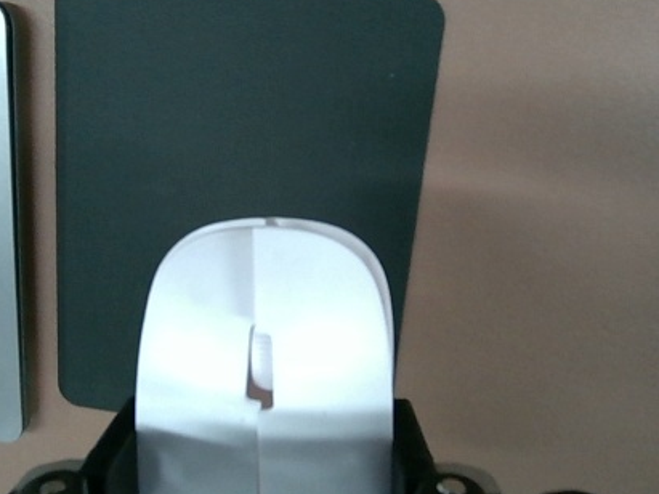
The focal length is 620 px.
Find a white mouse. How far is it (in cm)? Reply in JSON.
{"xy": [266, 355], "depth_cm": 12.9}
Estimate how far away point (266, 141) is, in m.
0.261
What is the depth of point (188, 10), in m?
0.252
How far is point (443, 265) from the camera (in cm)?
26.7
